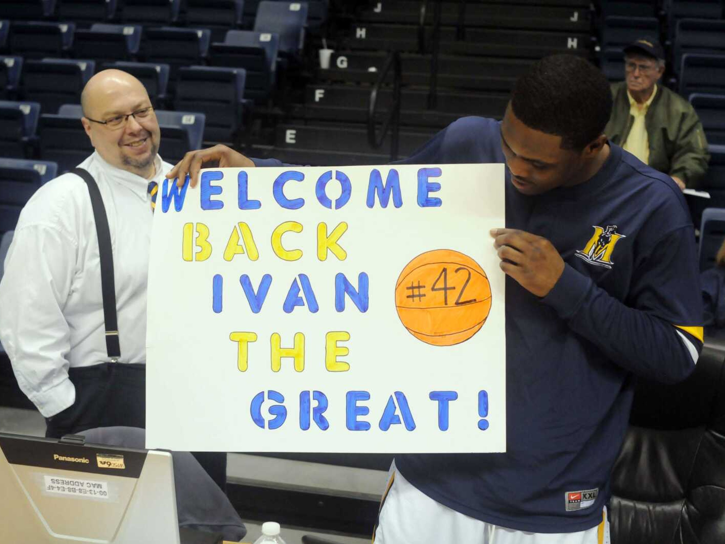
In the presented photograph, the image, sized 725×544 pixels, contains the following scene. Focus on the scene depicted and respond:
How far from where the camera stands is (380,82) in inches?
203

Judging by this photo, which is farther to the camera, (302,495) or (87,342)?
(302,495)

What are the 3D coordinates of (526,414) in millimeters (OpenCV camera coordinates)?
(288, 250, 1369)

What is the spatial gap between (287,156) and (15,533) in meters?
5.38

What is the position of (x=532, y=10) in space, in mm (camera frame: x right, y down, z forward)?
(1733, -2662, 7982)

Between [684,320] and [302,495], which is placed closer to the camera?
[684,320]

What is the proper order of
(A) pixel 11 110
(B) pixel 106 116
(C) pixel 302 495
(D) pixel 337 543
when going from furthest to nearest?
(A) pixel 11 110 > (C) pixel 302 495 > (D) pixel 337 543 > (B) pixel 106 116

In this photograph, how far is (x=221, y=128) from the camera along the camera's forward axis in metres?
6.32

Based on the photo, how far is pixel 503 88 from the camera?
6879 millimetres

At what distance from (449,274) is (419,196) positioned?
0.16 metres

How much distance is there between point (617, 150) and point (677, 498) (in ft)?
3.79

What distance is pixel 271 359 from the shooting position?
1.51m

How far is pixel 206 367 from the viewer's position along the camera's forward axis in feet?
4.95

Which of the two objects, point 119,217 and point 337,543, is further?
point 337,543

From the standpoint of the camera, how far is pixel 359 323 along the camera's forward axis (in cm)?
150

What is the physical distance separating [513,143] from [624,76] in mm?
5588

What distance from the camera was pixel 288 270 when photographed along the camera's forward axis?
1.51 metres

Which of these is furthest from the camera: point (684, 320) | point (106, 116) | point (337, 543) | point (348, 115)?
point (348, 115)

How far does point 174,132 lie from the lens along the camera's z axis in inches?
200

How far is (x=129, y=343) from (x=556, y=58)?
1370mm

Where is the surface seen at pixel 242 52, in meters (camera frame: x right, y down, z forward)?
(-1.03, -1.87, 6.68)

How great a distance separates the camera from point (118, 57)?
23.4ft

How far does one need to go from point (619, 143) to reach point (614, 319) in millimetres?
3527
